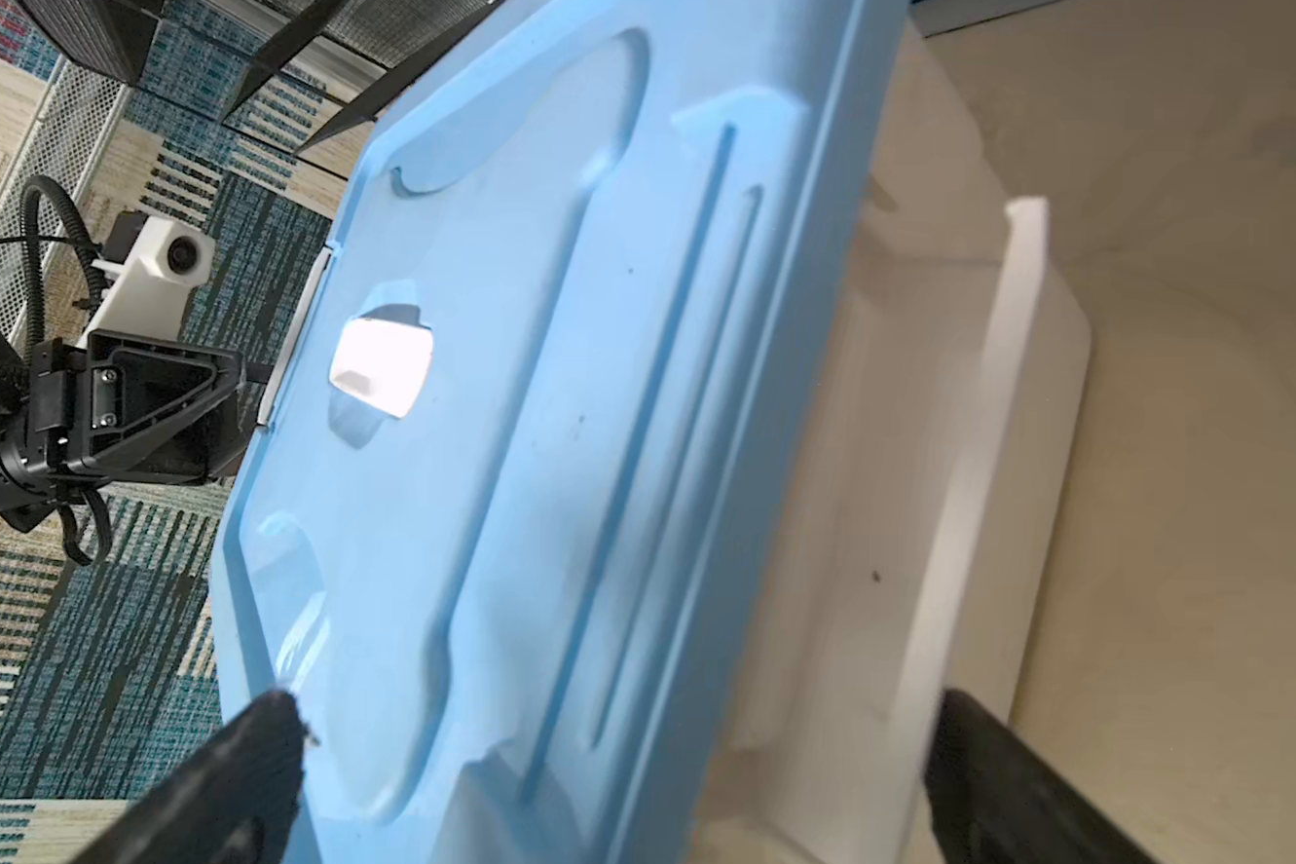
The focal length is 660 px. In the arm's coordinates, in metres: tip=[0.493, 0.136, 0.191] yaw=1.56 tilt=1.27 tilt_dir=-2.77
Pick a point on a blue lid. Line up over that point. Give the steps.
Blue lid: pixel (498, 531)
Going straight down, the gripper lands at: (606, 739)
Gap right in the image ~ -0.019 m
Gap up in the image ~ 0.033 m
Image right, in the arm's axes = (cos(yaw), sin(yaw)) = (cos(1.56), sin(1.56)) = (0.011, 1.000)
Image up, in the arm's axes = (-sin(yaw), cos(yaw)) = (-1.000, 0.011)
Move = gap right * image right + gap up * image up = -0.019 * (0.011, 1.000) + 0.033 * (-1.000, 0.011) = (-0.033, -0.019) m
Target = tip + move = (0.493, 0.136) + (-0.033, -0.019) = (0.460, 0.117) m
Length of the move = sqrt((-0.033)**2 + (-0.019)**2) = 0.038 m
Already lined up (within 0.02 m)? 0.038 >= 0.02, so no
